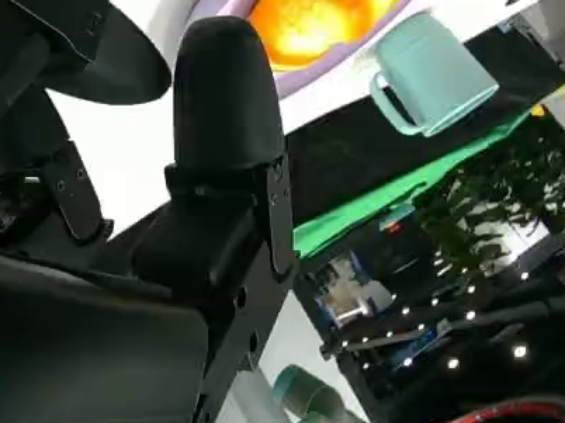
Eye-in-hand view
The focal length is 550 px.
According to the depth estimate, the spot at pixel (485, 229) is 3.84 m from the camera.
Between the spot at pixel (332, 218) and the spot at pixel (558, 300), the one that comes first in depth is the spot at pixel (332, 218).
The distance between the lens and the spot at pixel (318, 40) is 0.29 m.
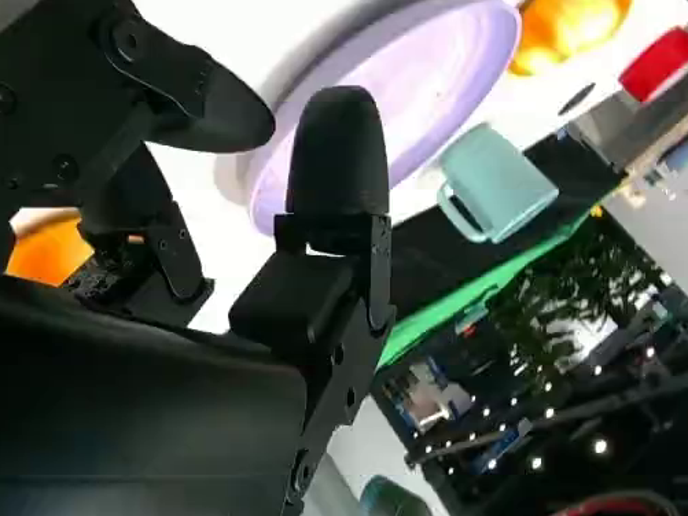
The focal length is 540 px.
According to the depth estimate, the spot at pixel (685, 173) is 2.35 m from the camera.
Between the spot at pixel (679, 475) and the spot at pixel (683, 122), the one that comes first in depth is the spot at pixel (683, 122).
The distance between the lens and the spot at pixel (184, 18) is 0.19 m.
